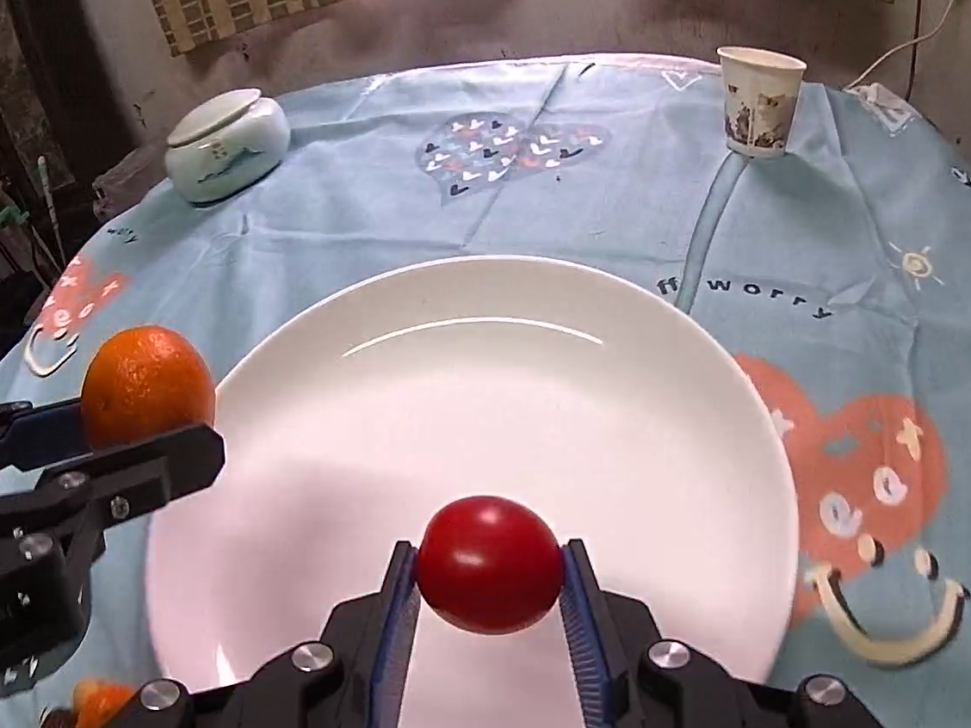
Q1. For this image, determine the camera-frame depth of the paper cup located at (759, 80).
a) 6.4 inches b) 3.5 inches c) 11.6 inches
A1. c

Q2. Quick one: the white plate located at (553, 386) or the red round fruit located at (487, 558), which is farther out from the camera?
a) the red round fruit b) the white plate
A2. b

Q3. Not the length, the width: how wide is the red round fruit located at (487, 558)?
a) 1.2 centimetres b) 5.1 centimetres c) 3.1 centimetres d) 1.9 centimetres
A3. c

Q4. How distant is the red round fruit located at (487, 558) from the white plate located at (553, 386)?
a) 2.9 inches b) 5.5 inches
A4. b

